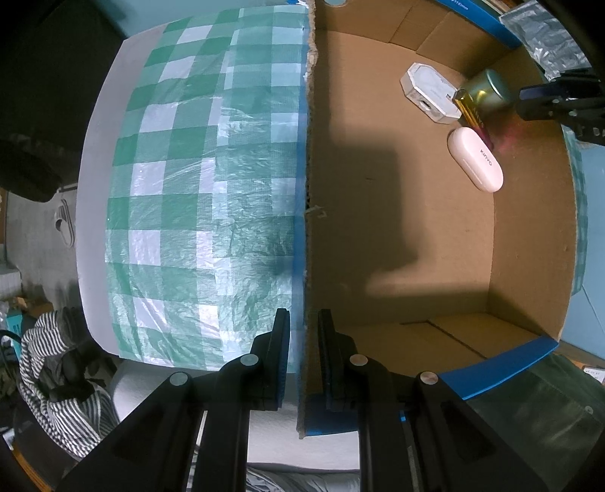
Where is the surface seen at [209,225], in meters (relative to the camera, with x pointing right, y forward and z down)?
(-0.070, 0.167, -0.022)

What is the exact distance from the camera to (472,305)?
193 millimetres

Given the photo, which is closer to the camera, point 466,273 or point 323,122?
point 323,122

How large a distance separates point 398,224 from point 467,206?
0.286 feet

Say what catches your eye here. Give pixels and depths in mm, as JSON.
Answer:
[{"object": "green checked cloth", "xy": [208, 189], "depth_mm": 164}, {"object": "open cardboard box", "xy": [416, 235], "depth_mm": 181}, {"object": "bar", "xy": [471, 108], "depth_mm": 141}]

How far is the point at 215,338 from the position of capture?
0.175m

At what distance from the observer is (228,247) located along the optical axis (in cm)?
16.9

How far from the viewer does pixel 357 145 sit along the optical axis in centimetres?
17.0

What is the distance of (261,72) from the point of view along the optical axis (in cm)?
15.6

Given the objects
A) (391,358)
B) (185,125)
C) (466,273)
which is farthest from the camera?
(466,273)

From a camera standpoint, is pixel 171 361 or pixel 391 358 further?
pixel 171 361

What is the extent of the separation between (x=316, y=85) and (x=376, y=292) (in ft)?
0.606

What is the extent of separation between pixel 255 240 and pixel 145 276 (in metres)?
0.103

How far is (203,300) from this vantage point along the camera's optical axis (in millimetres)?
172

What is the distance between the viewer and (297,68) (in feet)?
0.519

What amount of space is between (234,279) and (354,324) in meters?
0.103

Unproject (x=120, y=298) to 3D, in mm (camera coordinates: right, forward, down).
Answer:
(-168, 166, 40)

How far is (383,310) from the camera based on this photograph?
0.605ft
